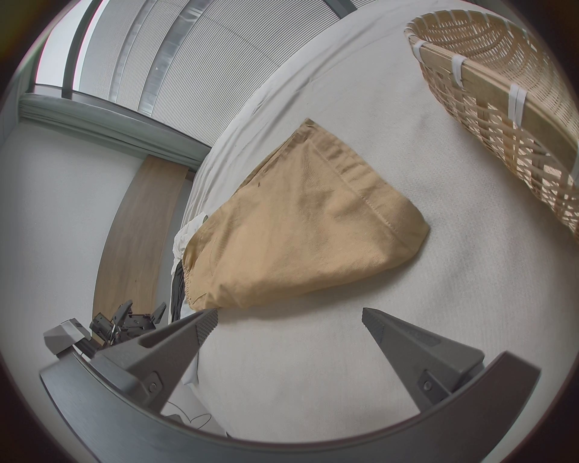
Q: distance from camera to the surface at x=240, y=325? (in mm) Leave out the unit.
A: 226
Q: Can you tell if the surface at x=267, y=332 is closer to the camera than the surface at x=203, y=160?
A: Yep.
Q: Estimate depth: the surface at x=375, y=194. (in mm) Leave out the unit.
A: 110
